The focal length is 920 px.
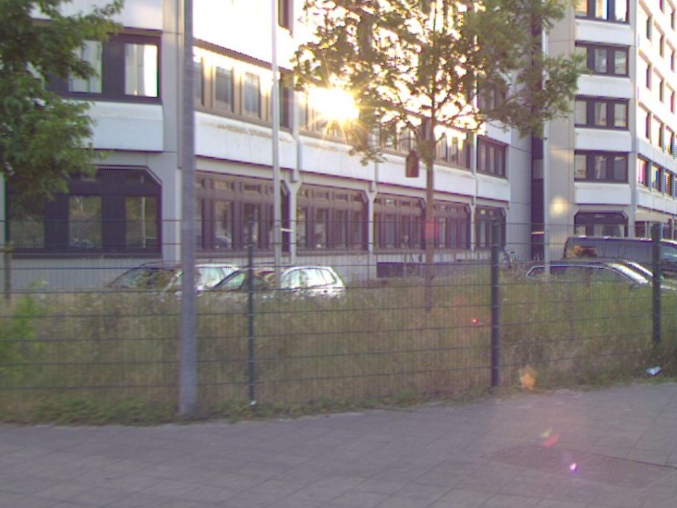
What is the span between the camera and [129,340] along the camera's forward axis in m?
8.49

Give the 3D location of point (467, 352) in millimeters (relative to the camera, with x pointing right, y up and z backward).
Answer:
(1319, -960, -9153)

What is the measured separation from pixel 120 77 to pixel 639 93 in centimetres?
3880

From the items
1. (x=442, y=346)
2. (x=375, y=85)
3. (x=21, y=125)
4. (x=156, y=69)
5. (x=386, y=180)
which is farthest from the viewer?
(x=386, y=180)

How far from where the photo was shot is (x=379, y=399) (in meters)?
8.50

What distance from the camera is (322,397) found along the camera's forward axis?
833 centimetres

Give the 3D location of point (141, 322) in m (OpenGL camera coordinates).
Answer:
(-1.96, -0.67, -9.54)

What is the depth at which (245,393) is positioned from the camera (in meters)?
8.28

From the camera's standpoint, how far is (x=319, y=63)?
34.8 feet

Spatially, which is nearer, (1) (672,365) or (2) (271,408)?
(2) (271,408)

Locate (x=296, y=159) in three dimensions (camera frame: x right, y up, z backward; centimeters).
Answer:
(-131, 306, -3120)

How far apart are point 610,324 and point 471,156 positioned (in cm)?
3723

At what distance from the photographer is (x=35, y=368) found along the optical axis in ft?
27.1

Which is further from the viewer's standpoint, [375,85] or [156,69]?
[156,69]

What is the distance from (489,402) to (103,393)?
349 centimetres

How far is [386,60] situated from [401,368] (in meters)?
3.47

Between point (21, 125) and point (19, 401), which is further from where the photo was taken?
point (21, 125)

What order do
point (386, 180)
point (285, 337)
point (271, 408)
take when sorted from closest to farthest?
point (271, 408) < point (285, 337) < point (386, 180)

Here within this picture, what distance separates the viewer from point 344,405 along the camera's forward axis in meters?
8.31

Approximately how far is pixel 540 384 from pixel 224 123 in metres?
19.9

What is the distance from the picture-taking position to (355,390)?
8708 mm

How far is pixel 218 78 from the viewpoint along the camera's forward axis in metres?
29.1

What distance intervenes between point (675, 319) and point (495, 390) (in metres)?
3.07
